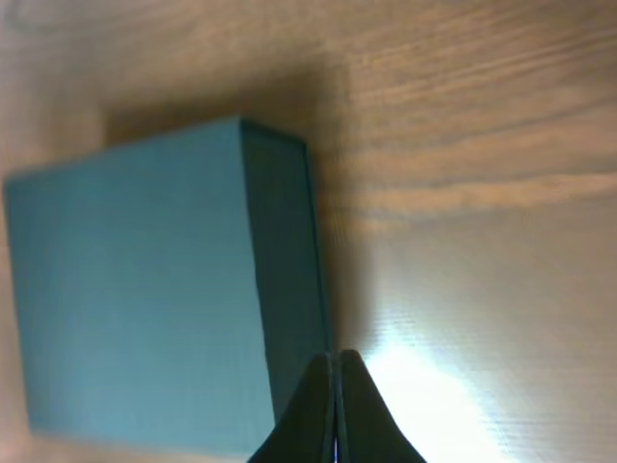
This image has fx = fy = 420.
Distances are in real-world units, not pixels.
straight-line distance the point at (147, 189) to the point at (492, 125): 21 centimeters
straight-line distance the point at (476, 349) to the point at (145, 135): 30 centimeters
straight-line distance the point at (490, 84) to the point at (501, 399): 19 centimeters
the point at (147, 189) vs the point at (145, 135) nearer: the point at (147, 189)
distance camera to the point at (476, 349): 25 centimeters
nearest to cam (the point at (490, 84)|the point at (94, 382)): the point at (490, 84)
distance camera to the point at (501, 399): 24 centimeters
camera-to-point at (492, 125) distance: 24 centimeters
